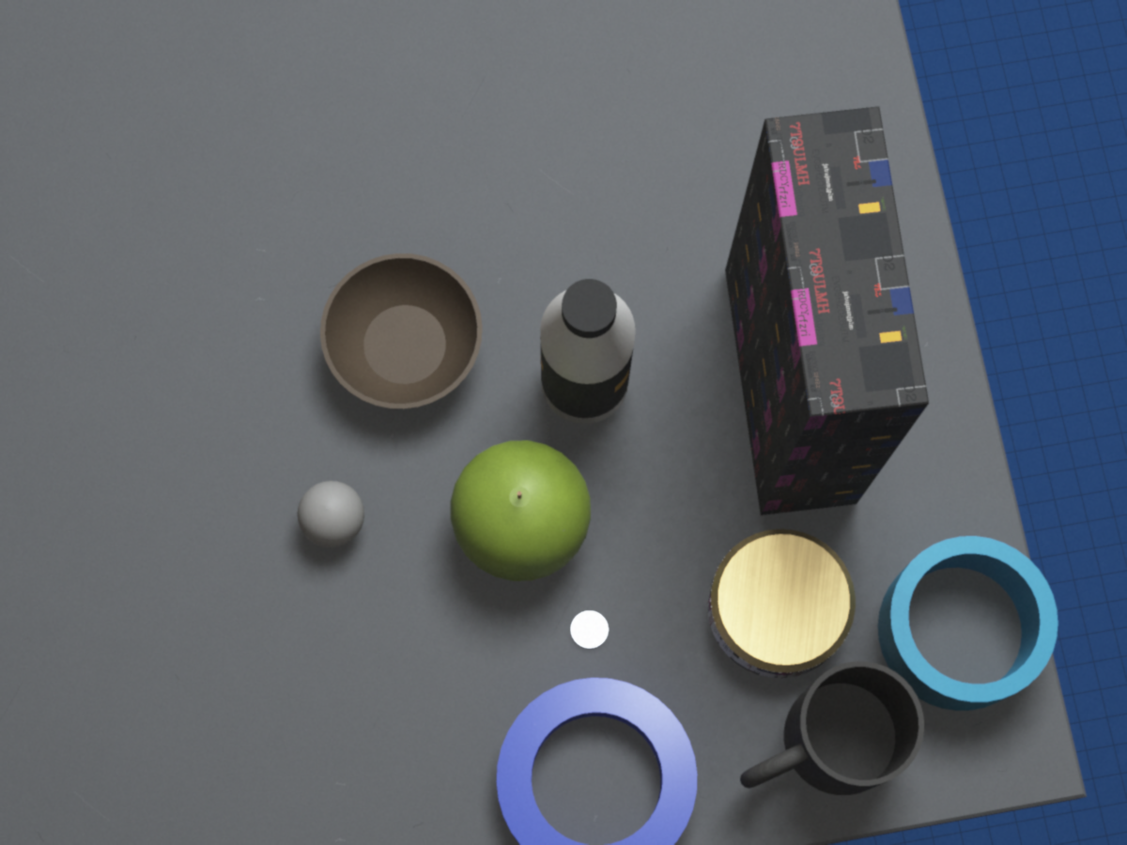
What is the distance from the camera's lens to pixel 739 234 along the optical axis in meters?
1.182

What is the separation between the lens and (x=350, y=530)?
3.937 feet

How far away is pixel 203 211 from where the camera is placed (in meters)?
1.279

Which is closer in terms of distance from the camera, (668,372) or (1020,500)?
(668,372)

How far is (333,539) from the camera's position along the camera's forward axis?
47.19 inches

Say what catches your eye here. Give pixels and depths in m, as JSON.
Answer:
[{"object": "ball", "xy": [331, 514], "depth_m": 1.192}, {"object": "box", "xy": [823, 312], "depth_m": 1.008}]

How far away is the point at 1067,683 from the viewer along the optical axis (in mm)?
2152

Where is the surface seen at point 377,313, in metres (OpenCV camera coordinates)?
(-0.116, -0.068, 1.258)

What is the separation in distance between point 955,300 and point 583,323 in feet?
0.953

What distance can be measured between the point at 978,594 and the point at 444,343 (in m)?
0.359

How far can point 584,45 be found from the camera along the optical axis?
4.291 ft

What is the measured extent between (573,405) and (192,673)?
27.7 centimetres

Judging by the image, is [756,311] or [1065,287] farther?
[1065,287]

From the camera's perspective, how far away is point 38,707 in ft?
3.947

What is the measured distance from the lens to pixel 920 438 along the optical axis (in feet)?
4.087

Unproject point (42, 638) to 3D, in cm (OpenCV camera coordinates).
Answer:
(-31.1, 12.9, 121.3)

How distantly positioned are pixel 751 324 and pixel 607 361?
96mm

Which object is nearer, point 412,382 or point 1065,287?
point 412,382
